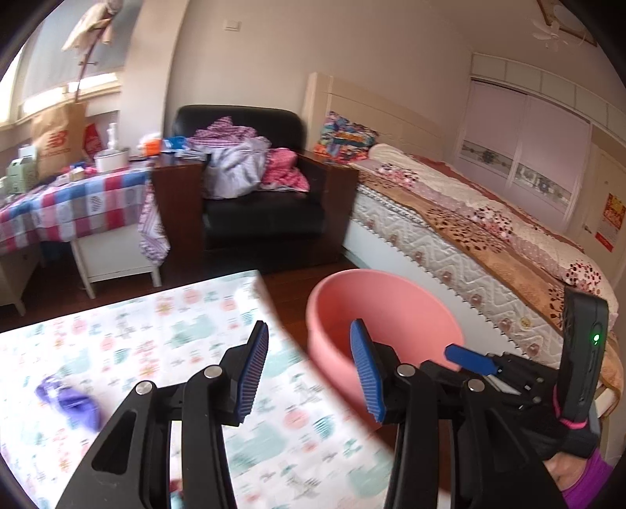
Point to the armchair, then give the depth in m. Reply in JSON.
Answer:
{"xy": [258, 188], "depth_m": 1.055}

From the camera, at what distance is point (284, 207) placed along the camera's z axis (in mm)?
1030

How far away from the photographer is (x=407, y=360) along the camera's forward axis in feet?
1.26

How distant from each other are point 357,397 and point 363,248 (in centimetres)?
104.0

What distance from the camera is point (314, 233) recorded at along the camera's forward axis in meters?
1.12

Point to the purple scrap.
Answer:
[72, 403]

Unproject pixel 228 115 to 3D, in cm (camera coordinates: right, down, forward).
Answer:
(-46.2, -84.1, 110.2)

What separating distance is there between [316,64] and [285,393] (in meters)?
1.88

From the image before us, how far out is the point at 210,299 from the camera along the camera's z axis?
1.031 feet

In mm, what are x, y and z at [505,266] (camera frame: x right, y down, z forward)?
(675, 2, 640)

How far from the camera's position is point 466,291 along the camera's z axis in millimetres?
771

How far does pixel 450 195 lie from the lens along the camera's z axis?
1.02 metres

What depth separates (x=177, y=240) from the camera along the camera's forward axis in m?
0.81

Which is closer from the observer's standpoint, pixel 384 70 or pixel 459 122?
pixel 384 70

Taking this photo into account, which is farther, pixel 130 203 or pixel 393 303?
pixel 130 203

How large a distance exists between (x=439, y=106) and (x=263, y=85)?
1974 mm

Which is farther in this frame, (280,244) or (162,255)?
(280,244)

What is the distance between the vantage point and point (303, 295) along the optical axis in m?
1.11

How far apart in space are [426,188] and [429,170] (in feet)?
0.76
